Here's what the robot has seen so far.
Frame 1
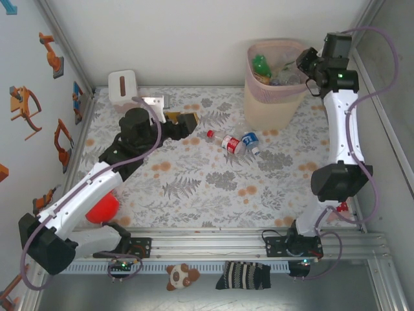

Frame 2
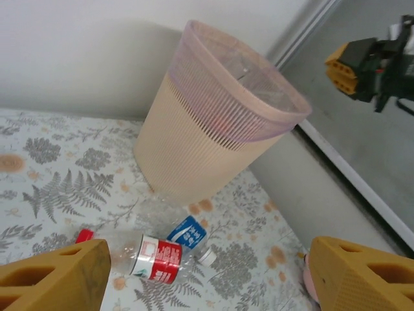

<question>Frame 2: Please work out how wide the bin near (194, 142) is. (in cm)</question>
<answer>About 23.9 cm.</answer>
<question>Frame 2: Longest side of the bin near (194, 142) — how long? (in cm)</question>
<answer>About 37.3 cm.</answer>
